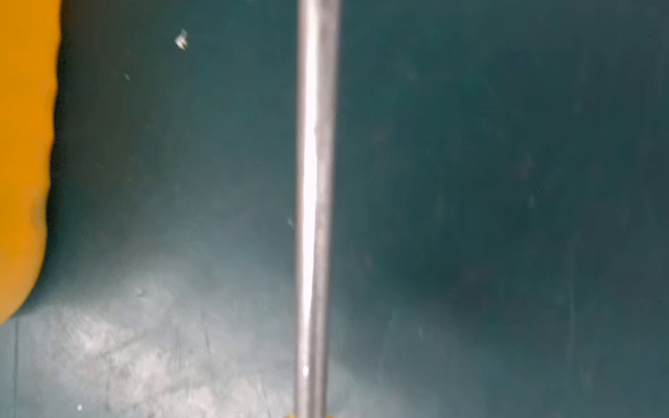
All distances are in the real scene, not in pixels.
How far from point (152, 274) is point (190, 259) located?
0.016 metres

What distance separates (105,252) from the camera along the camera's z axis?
171 mm

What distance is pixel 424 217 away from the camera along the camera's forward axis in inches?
6.63

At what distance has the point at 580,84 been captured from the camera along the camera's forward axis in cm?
16.9

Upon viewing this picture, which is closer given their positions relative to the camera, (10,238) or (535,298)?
(10,238)

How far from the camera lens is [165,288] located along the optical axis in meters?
0.170

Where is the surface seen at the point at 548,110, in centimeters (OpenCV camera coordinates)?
(6.8, -2.8, 16.9)

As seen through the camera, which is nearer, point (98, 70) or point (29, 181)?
point (29, 181)

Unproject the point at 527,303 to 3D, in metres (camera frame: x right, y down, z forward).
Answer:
(0.065, 0.031, 0.167)

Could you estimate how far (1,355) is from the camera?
0.561 ft

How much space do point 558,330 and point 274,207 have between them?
0.105m

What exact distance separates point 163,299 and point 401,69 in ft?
0.371

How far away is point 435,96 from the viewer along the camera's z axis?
0.557 feet

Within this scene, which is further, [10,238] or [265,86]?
[265,86]

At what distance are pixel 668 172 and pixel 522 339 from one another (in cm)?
6.6

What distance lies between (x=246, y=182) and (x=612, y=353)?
0.136 metres

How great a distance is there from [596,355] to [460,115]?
8.9 cm

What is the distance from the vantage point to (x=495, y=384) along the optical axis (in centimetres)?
16.6

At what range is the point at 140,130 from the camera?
17.2 cm

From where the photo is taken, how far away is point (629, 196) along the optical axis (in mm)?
168

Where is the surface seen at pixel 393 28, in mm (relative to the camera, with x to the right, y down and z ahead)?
(18, -54, 171)
